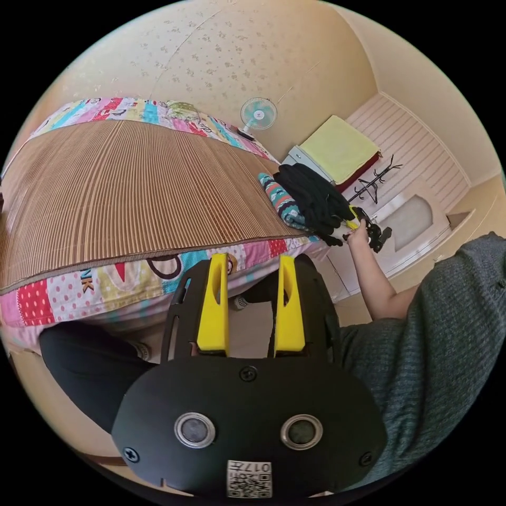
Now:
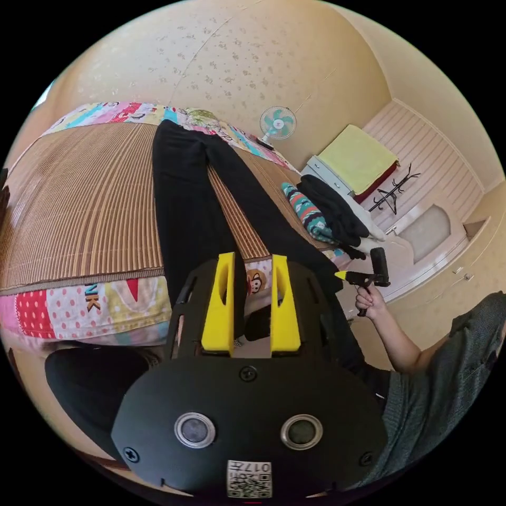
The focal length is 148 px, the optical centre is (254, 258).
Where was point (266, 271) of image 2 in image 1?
[237, 254]
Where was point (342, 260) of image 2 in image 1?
[318, 246]
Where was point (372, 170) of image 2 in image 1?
[353, 161]
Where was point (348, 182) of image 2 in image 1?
[329, 172]
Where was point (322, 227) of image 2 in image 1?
[295, 215]
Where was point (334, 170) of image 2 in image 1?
[315, 160]
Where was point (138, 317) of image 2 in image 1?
[125, 295]
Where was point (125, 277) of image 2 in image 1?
[114, 261]
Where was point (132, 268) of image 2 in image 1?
[119, 254]
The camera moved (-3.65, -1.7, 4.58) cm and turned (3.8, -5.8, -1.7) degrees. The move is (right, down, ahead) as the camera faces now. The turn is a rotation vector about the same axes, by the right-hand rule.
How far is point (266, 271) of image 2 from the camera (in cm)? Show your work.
Match in image 1: (237, 254)
Lens distortion: small
Corrected for the turn = (237, 254) rotated by (-3.8, 5.8, 1.7) degrees = (252, 264)
Shift in x = 252 - 266 = -14 px
Pixels from centre = 252 - 254 = -2 px
Depth = (focal length * move right - pixels from centre * move ahead) / shift = (148 * (-3.65) - (-2) * 4.58) / (-14) = (-540.2 - (-9.16)) / (-14) = -531.04 / (-14) = 37.9 cm
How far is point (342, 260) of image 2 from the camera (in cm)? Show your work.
Match in image 1: (318, 246)
Lens distortion: too large to triangulate
Depth by eye ~ 79.4 cm
